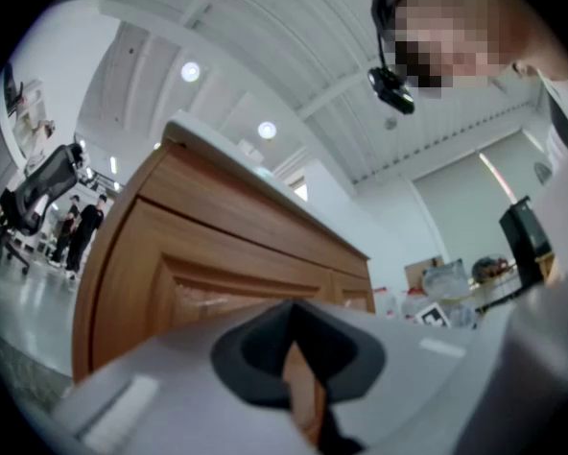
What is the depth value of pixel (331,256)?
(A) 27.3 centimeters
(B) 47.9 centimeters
A
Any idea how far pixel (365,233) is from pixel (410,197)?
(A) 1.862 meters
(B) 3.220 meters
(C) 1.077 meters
C
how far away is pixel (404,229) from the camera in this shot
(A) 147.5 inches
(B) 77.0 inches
B
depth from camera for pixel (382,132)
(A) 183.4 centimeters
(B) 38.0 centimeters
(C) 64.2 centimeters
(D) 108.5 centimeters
A
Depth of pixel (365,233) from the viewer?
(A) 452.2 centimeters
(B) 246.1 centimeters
B
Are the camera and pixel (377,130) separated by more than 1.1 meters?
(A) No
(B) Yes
B
